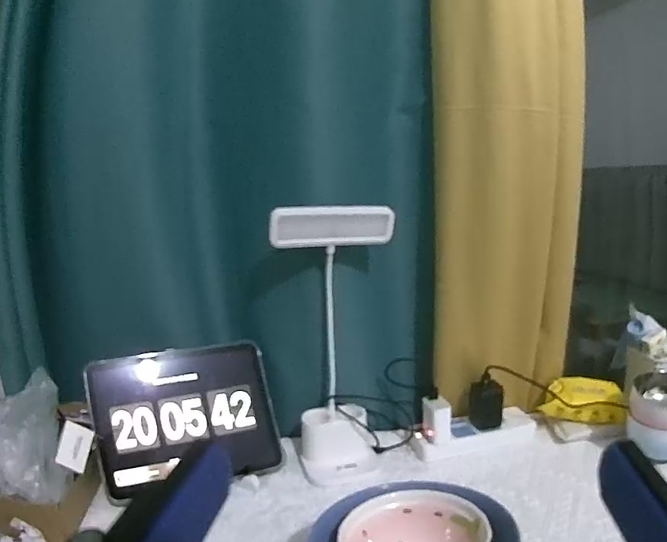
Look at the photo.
Distance from camera to the tablet clock at (184, 423) minus distance to the pink bowl at (414, 532): what is it, in millimeters? Just the number.
=> 195
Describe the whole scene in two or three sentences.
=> A table with a white covering stands in front of teal and yellow curtains. On it are a tablet showing a clock, a white desk lamp, a power strip with chargers plugged in, a yellow packet, and a pink bowl on a blue plate. Two dark blue gripper fingers reach in from the bottom of the view, and a clear plastic bag sits at the left.
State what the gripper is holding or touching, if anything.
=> Nothing; it looks empty.
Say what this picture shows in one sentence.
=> The picture shows a robot gripper's view of a tabletop with a desk lamp, a tablet displaying the time, a power strip and a bowl, with curtains behind.
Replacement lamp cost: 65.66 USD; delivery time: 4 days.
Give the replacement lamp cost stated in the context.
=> The replacement lamp costs 65.66 USD.
